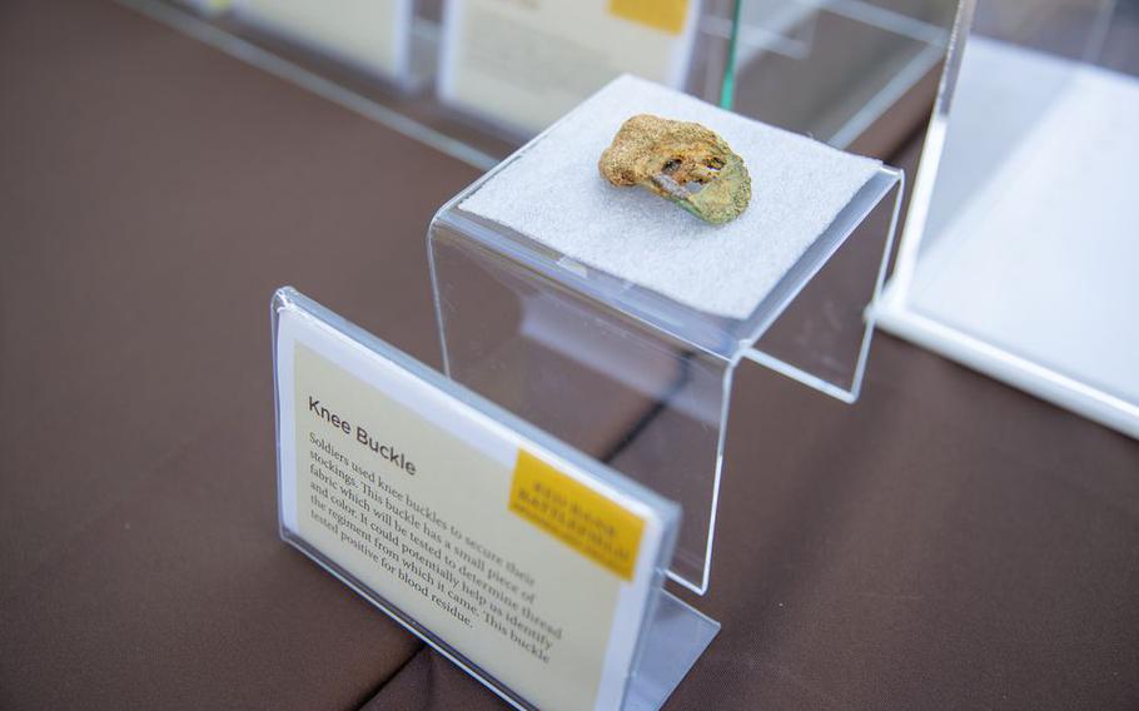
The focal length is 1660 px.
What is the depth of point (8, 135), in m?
0.619
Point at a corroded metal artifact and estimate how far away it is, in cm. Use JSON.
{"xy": [680, 167], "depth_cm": 43.9}
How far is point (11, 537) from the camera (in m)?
0.451
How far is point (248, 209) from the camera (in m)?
0.586
